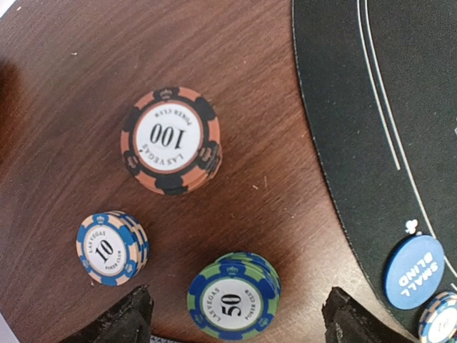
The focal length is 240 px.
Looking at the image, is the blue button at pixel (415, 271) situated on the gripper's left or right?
right
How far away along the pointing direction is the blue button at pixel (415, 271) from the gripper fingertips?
~15mm
